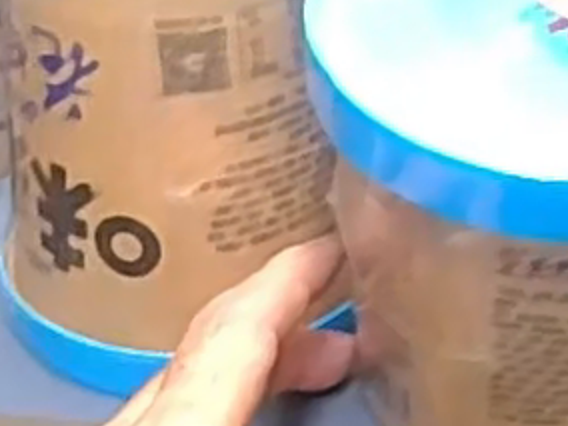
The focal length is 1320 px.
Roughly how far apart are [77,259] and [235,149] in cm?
5.7

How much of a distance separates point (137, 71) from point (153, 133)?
1.7 centimetres

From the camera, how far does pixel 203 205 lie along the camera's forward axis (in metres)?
0.335

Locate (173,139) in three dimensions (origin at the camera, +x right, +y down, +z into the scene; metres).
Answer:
(-0.027, -0.018, 0.327)

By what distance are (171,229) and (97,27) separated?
5.6 centimetres

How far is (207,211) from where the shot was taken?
1.102 feet

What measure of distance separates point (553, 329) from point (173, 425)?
0.272ft

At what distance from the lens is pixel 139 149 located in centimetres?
33.0

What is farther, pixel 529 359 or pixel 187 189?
pixel 187 189

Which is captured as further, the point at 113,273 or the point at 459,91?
the point at 113,273

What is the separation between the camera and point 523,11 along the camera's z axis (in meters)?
0.285

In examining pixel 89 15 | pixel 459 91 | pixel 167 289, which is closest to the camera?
pixel 459 91

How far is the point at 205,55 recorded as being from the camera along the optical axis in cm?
31.5

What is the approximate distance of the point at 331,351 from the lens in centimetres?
34.5

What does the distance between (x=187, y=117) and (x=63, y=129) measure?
0.111 feet

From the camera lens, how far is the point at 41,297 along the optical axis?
1.211 ft

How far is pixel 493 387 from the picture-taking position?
11.87 inches

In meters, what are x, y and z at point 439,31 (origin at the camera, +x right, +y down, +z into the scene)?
(0.033, -0.039, 0.280)

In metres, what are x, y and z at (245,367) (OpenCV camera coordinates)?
(-0.008, 0.033, 0.284)

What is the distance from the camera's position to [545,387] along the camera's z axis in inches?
11.72

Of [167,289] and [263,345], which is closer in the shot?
[263,345]

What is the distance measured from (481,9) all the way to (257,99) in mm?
65

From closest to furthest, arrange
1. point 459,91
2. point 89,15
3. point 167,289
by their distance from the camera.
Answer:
point 459,91
point 89,15
point 167,289
